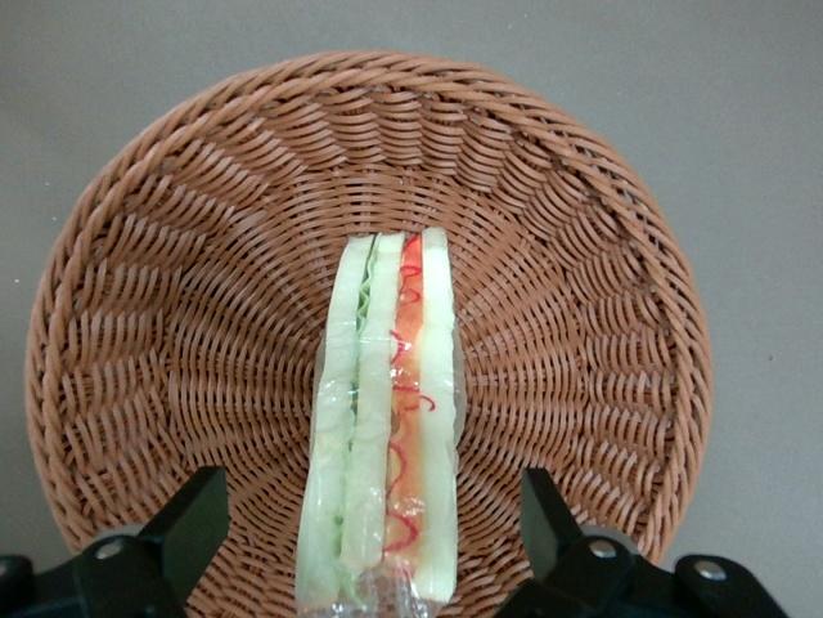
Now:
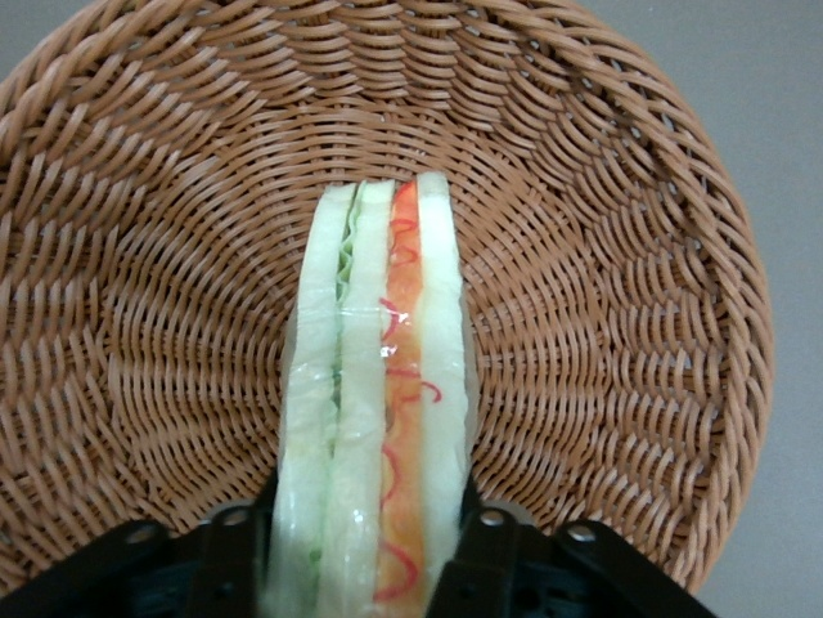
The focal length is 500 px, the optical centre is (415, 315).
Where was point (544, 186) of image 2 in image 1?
[532, 236]
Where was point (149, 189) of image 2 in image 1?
[208, 236]
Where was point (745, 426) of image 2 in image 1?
[690, 433]
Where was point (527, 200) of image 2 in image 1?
[519, 248]
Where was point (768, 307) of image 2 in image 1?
[707, 339]
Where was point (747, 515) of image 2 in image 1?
[705, 511]
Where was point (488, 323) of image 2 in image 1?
[486, 349]
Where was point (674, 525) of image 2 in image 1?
[637, 515]
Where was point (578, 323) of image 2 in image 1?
[560, 349]
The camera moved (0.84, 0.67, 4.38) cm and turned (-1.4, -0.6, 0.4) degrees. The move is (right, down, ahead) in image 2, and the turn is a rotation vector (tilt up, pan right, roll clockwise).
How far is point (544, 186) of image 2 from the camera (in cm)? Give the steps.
Match in image 1: (532, 236)
Lens distortion: small
Corrected for the turn = (532, 236) rotated by (1.4, 0.6, -0.4) degrees = (537, 222)
Parallax in y = 222 - 186 = 36 px
Pixels from centre = 222 - 315 = -93 px
Depth = (focal length · move down - pixels from centre · move ahead) / parallax = (500 · 0.67 - (-93) · 4.38) / 36 = (335 - (-407.34)) / 36 = 742.34 / 36 = 20.6 cm
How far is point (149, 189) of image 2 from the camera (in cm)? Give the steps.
Match in image 1: (208, 236)
Lens distortion: small
Corrected for the turn = (208, 236) rotated by (1.4, 0.6, -0.4) degrees = (213, 225)
Parallax in x = 213 - 149 = 64 px
Pixels from centre = 213 - 415 = -202 px
Depth = (focal length · move right - pixels from centre · move ahead) / parallax = (500 · 0.84 - (-202) · 4.38) / 64 = (420 - (-884.76)) / 64 = 1304.76 / 64 = 20.4 cm
